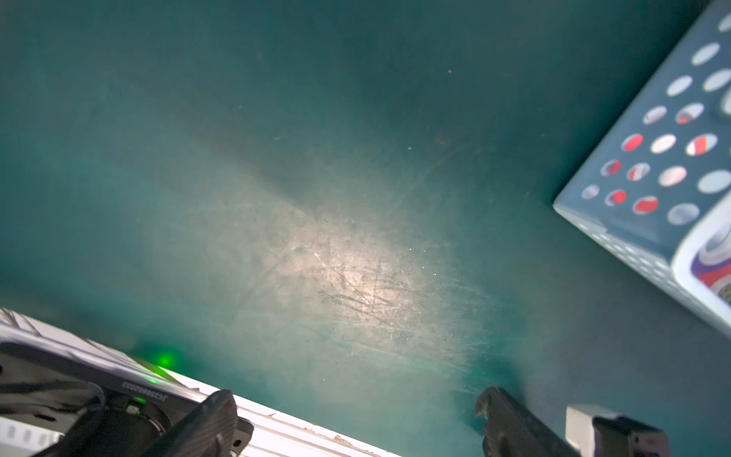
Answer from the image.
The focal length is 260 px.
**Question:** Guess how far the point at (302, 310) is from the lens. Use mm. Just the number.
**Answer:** 201

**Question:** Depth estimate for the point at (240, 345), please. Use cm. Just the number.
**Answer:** 21

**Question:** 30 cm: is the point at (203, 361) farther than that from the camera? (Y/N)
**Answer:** N

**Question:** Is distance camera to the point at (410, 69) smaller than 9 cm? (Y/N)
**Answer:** N

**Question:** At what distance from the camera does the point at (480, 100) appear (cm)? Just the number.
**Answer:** 15

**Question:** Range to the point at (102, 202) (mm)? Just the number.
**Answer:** 155

